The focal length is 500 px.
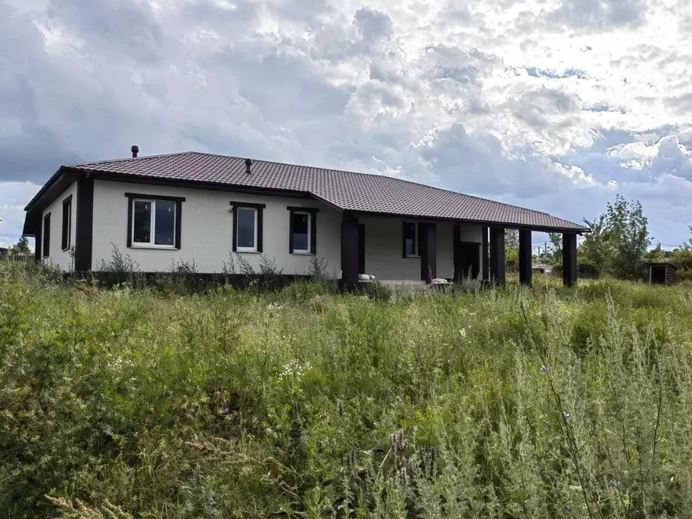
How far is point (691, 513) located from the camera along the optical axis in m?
1.96

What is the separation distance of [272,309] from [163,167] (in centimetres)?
1046

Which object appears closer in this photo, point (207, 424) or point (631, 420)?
point (631, 420)

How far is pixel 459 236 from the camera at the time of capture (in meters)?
21.9

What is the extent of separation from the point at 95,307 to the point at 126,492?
4275 mm

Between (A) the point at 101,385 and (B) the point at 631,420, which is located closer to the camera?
(B) the point at 631,420

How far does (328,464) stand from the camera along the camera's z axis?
2.57m

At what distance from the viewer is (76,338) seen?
144 inches

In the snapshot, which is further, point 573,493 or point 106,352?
point 106,352

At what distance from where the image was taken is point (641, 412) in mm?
2086

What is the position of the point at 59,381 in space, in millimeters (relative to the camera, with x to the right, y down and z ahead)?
(-1874, 799, 3294)

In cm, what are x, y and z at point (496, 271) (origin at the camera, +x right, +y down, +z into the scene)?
(601, 50, 2001)

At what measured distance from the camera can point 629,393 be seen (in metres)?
2.31

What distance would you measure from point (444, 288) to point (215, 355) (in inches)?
431

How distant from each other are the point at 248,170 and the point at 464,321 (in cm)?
1353

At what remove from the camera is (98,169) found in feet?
45.8

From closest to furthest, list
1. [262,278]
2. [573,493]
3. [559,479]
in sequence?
[573,493], [559,479], [262,278]

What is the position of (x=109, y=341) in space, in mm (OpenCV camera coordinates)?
(-1899, 659, 4038)

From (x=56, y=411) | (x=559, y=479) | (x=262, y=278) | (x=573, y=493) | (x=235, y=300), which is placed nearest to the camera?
(x=573, y=493)

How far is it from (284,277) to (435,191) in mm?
10881

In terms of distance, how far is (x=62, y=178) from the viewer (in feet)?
48.7

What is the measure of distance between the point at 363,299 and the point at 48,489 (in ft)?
22.3

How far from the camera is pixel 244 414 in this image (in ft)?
11.9
